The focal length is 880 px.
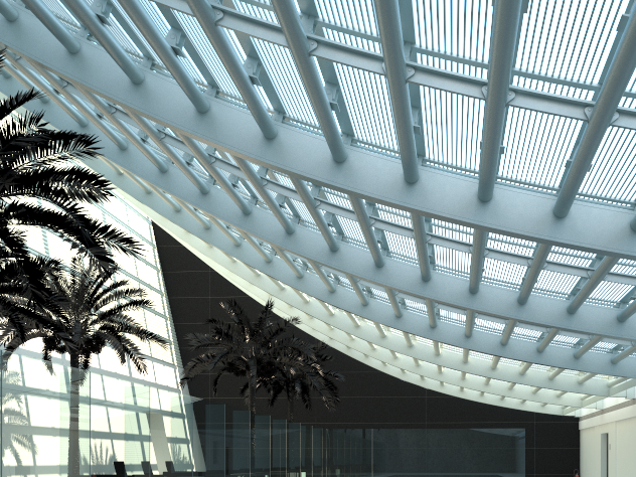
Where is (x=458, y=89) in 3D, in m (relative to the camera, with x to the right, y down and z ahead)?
(1.31, -1.34, 8.64)

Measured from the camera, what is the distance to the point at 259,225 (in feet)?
59.5

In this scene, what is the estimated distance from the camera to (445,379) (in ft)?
114

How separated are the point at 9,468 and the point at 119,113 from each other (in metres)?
6.61

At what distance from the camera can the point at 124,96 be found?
12402mm

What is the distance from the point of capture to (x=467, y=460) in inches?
1530

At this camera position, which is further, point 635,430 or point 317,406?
point 317,406

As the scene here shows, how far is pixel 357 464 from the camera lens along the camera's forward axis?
39595 millimetres

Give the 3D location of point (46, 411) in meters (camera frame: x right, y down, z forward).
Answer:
(-3.98, 2.50, 12.92)

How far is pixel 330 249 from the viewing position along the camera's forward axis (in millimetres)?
17700

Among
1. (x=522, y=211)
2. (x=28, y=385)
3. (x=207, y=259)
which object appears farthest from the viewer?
(x=207, y=259)

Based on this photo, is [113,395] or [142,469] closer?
[113,395]

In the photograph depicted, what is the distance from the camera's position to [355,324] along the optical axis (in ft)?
95.7

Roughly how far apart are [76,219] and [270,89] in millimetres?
3176

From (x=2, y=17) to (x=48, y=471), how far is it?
242 inches

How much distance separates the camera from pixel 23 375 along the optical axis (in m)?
12.4

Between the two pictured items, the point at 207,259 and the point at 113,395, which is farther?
the point at 207,259

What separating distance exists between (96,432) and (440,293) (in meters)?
7.00

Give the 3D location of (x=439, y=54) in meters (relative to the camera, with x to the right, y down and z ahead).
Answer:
(1.14, -1.65, 8.75)

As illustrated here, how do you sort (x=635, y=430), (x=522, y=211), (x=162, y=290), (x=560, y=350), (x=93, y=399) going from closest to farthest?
(x=522, y=211) → (x=93, y=399) → (x=560, y=350) → (x=635, y=430) → (x=162, y=290)

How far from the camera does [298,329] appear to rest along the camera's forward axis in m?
42.9

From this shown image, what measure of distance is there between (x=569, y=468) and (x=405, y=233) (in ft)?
94.3

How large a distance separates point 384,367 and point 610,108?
3417 cm
